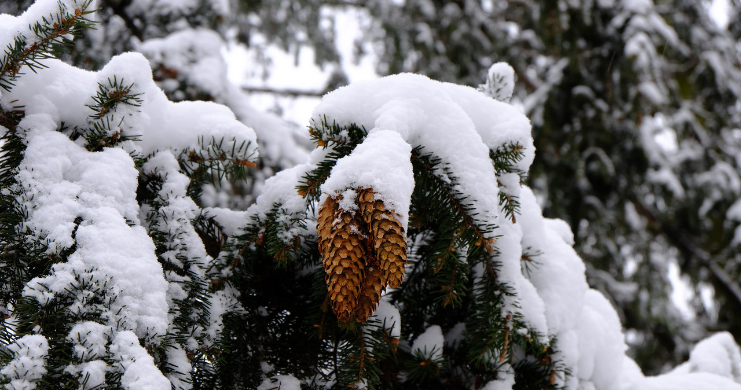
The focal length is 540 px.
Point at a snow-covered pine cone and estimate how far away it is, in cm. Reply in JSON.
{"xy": [343, 258], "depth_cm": 44.2}
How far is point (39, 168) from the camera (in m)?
0.48
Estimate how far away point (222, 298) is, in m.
0.55
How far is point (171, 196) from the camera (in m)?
0.55
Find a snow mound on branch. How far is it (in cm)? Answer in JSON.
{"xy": [448, 142], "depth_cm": 56.0}
